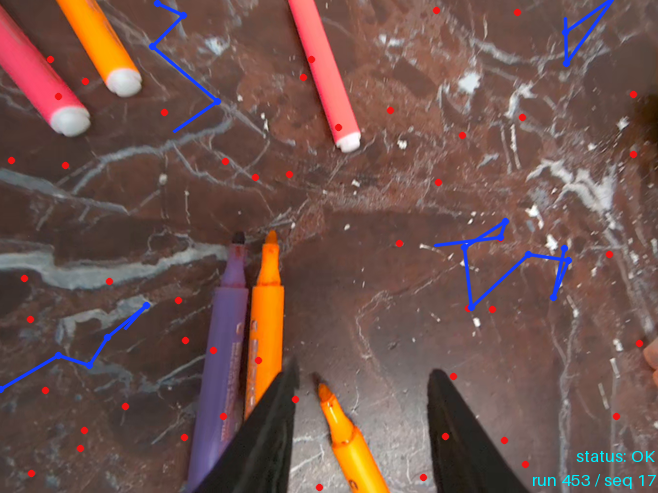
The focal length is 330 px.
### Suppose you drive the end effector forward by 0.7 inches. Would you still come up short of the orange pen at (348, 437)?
yes

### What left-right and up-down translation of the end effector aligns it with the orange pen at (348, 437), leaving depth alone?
Just 0.2 inches to the left and 3.1 inches down.

